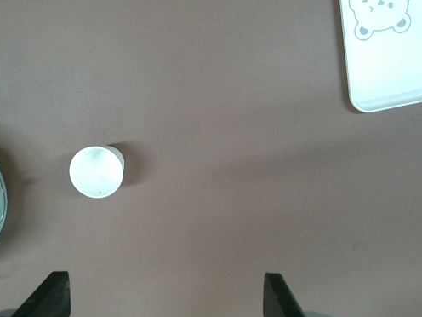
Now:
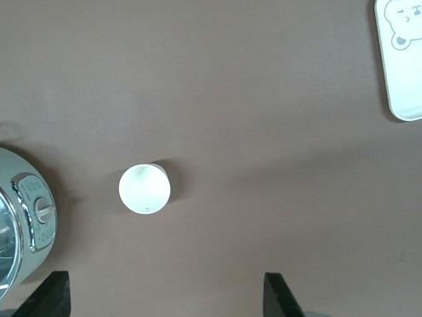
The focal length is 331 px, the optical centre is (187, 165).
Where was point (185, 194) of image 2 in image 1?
[140, 179]
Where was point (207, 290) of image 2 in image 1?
[162, 275]
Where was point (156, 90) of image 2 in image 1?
[113, 70]
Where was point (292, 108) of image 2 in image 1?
[253, 95]
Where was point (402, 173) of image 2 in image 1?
[359, 164]
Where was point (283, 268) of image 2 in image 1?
[239, 255]
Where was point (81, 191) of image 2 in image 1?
[34, 172]
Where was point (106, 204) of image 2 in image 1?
[60, 186]
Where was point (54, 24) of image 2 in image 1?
out of view
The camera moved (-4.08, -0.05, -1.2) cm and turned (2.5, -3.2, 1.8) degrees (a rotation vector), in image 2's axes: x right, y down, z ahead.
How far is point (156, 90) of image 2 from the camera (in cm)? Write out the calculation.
In image 1: (113, 70)
Lens distortion: small
Corrected for the turn = (113, 70) rotated by (-2.5, 3.2, -1.8) degrees = (130, 88)
Disparity in x = 130 - 156 = -26 px
Pixels from centre = 130 - 187 = -57 px
Depth = (focal length × move right - pixels from centre × move ahead) / disparity = (331 × (-4.08) - (-57) × (-1.2)) / (-26) = (-1350.48 - 68.4) / (-26) = -1418.88 / (-26) = 54.6 cm
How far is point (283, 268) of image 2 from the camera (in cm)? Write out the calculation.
In image 1: (239, 255)
Lens distortion: small
Corrected for the turn = (239, 255) rotated by (-2.5, 3.2, -1.8) degrees = (262, 270)
Disparity in x = 262 - 283 = -21 px
Pixels from centre = 262 - 187 = 75 px
Depth = (focal length × move right - pixels from centre × move ahead) / disparity = (331 × (-4.08) - 75 × (-1.2)) / (-21) = (-1350.48 - (-90)) / (-21) = -1260.48 / (-21) = 60.0 cm
